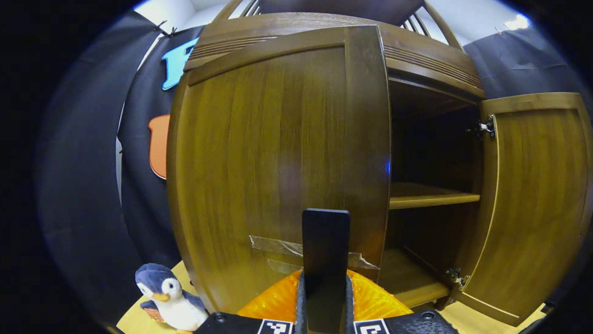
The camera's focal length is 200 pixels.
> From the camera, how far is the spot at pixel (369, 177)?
That's 12.7 cm.
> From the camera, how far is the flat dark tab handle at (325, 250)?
That's 10.4 cm.
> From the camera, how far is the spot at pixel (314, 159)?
That's 14.3 cm.
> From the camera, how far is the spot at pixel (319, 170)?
That's 14.2 cm.
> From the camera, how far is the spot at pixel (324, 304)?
That's 10.2 cm.
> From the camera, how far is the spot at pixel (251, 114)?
That's 16.3 cm.
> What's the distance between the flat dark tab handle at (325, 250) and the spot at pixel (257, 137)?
Estimated: 11.4 cm.
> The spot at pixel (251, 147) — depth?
That's 16.4 cm.
